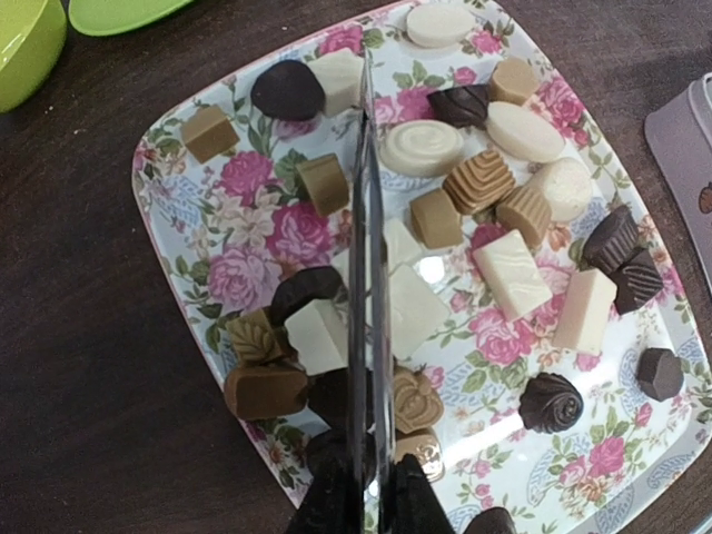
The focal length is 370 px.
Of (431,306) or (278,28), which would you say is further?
(278,28)

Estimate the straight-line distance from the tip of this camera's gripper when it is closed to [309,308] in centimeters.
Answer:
6.2

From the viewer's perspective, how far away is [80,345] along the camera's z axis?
16.1cm

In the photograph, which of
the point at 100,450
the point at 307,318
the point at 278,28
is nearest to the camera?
the point at 307,318

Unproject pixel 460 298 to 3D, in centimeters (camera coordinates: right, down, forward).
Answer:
(4.1, 0.9, 15.8)

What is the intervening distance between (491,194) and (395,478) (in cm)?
10.9

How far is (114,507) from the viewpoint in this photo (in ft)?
0.497

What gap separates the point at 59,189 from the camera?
0.559 ft

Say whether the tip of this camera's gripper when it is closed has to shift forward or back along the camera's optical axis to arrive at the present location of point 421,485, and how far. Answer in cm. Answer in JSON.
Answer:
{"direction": "back", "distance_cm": 1.8}

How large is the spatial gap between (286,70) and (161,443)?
0.190 meters

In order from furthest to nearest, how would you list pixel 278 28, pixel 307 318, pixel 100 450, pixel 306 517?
pixel 278 28 → pixel 100 450 → pixel 307 318 → pixel 306 517

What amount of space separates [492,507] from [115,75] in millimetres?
326

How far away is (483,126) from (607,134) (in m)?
0.089

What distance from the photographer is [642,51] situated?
185 mm

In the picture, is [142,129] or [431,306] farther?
[142,129]

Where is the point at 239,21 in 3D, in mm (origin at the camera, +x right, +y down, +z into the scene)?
(-76, -155, 182)

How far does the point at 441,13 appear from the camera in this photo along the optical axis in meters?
0.161

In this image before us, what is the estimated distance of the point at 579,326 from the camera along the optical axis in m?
0.140

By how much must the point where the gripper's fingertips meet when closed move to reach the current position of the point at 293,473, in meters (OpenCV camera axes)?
(-0.032, 0.030, 0.049)

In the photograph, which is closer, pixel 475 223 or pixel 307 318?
pixel 307 318

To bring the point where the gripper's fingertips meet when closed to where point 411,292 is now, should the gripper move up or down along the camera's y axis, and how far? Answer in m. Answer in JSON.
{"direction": "up", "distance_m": 0.048}

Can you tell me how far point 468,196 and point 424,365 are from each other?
72 millimetres

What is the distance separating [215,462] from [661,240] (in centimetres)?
24.7

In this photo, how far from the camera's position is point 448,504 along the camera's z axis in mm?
149

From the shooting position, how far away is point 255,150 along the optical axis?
0.166m

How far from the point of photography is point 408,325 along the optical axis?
0.141 meters

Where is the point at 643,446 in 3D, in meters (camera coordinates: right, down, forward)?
(0.151, 0.092, 0.151)
